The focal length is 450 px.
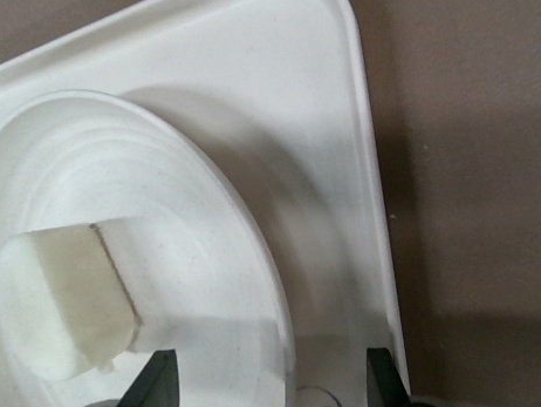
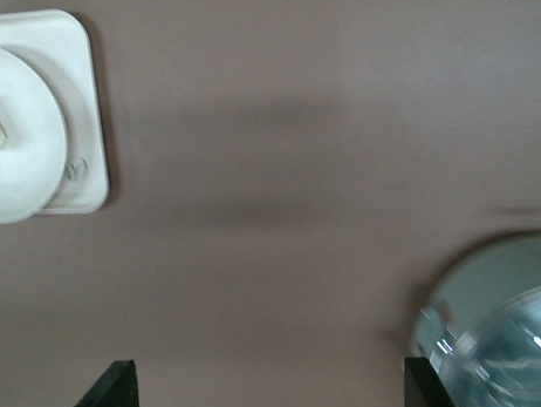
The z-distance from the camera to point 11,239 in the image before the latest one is 0.18 m.
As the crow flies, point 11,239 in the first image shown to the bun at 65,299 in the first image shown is 0.03 m.
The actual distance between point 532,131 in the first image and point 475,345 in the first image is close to 0.07 m.
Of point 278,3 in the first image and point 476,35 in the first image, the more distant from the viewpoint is point 278,3 in the first image.
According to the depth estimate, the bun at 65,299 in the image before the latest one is 0.18 m from the camera.
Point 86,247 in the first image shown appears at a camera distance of 0.20 m.
